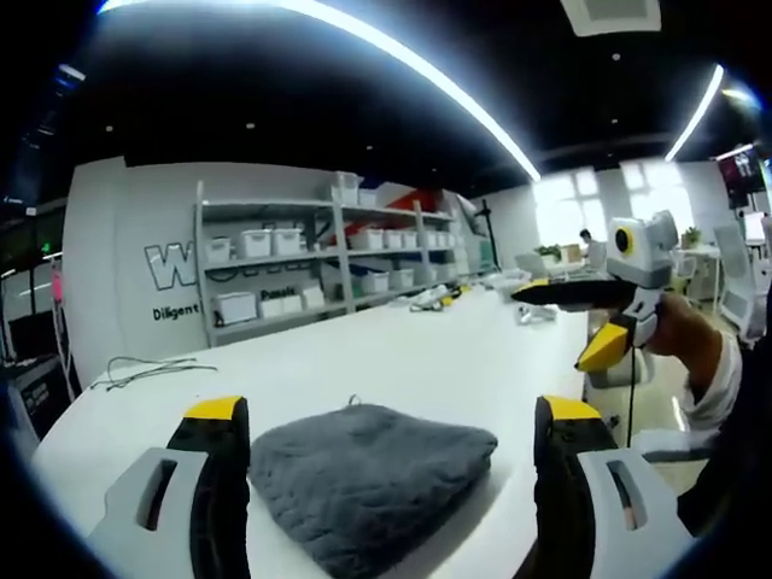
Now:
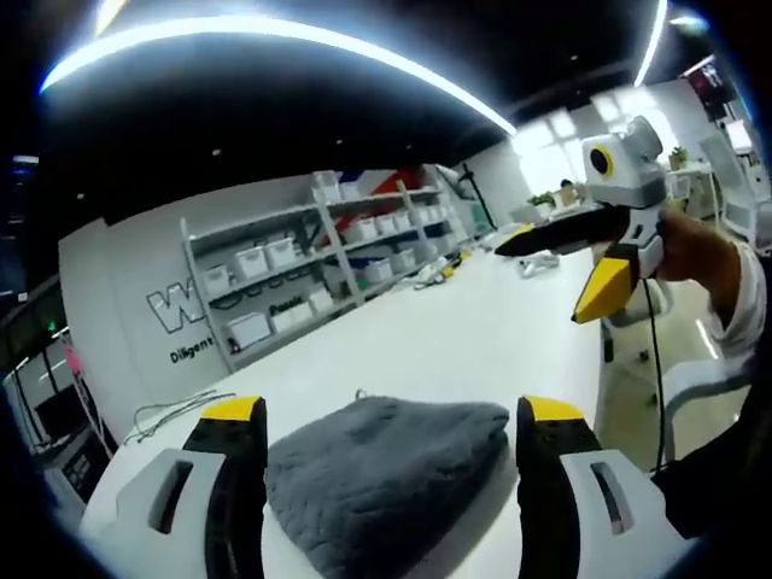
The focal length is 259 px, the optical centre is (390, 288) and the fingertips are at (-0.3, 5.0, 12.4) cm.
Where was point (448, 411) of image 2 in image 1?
[444, 430]
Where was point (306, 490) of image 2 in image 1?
[311, 480]
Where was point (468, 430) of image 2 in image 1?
[464, 448]
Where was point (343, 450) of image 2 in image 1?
[344, 448]
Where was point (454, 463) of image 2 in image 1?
[451, 475]
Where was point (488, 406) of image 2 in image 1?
[480, 431]
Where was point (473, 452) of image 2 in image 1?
[468, 468]
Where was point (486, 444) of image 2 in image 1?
[479, 463]
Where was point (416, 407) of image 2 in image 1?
[413, 421]
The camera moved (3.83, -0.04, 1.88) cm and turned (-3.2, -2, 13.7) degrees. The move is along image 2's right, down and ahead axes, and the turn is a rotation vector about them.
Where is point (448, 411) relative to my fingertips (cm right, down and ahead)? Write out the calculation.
Match in image 1: (444, 430)
Lens distortion: too large to triangulate
Depth ≈ 19.7 cm
Right of the camera ≈ 4.9 cm
Down from the camera ≈ 10.4 cm
Offset = (right, down, depth) − fingertips = (4.9, 10.4, 19.7) − (-0.3, 5.0, 12.4) = (5.2, 5.4, 7.3) cm
If I closed now, would that point be between the fingertips? no
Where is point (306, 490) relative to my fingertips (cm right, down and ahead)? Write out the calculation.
Match in image 1: (311, 480)
Lens distortion: too large to triangulate
Depth ≈ 13.3 cm
Right of the camera ≈ -5.9 cm
Down from the camera ≈ 14.2 cm
Offset = (right, down, depth) − fingertips = (-5.9, 14.2, 13.3) − (-0.3, 5.0, 12.4) = (-5.6, 9.2, 0.9) cm
If I closed now, would that point be between the fingertips? no
